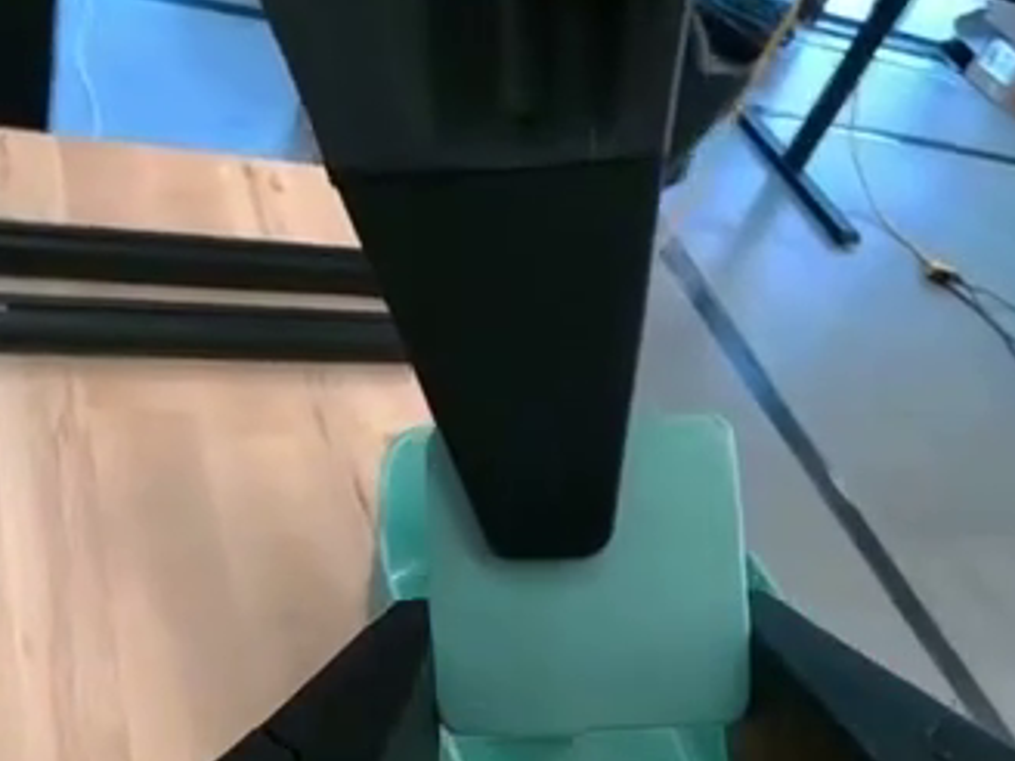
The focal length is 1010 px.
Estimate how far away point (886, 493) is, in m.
2.181
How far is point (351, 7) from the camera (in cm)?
8.7
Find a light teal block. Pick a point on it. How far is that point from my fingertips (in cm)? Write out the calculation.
Where the fingertips would meet: pixel (581, 637), depth ≈ 10.9 cm
Light teal block: pixel (595, 644), depth ≈ 9.3 cm
Ahead = object depth - fingertip depth = 9.3 - 10.9 = -1.6 cm
Right of the fingertips ≈ 0.0 cm
Down from the fingertips ≈ -0.2 cm
Total distance = √(ahead² + right² + down²) = √((-1.6)² + 0.0² + (-0.2)²) = 1.6 cm
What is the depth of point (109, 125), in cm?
207.9
